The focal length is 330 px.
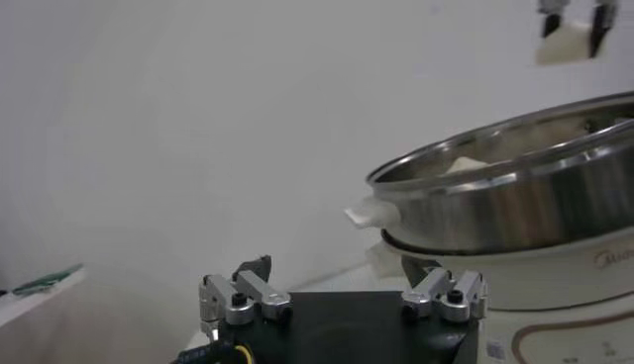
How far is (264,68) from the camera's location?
653 mm

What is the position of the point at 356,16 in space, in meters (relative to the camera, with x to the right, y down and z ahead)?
(0.079, -0.346, 0.657)

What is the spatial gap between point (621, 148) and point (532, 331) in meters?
0.156

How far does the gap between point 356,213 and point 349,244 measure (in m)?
0.359

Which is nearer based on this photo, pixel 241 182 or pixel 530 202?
pixel 530 202

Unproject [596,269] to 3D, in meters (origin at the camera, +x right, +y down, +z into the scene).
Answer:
(0.212, 0.062, 0.246)

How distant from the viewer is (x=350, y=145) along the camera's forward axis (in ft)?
2.250

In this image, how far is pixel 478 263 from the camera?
0.277 metres

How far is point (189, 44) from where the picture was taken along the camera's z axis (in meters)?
0.636

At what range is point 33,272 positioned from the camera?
2.161 feet

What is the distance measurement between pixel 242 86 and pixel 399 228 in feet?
1.519

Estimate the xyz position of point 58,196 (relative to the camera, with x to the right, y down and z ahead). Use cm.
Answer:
(-51.6, 1.8, 64.6)

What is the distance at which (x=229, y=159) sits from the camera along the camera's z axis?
26.25 inches

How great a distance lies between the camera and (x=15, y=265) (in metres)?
0.655

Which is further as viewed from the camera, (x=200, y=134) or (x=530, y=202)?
(x=200, y=134)

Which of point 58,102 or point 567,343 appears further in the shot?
point 58,102

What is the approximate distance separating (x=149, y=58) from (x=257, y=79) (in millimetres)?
211

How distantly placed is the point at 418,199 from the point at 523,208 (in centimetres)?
8.4

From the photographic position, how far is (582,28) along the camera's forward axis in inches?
16.48

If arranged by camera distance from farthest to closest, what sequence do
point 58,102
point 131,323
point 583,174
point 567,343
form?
1. point 131,323
2. point 58,102
3. point 567,343
4. point 583,174

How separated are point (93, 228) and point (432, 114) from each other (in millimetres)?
740

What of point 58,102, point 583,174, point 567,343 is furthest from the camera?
point 58,102

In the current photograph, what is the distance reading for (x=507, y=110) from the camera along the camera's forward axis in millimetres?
701
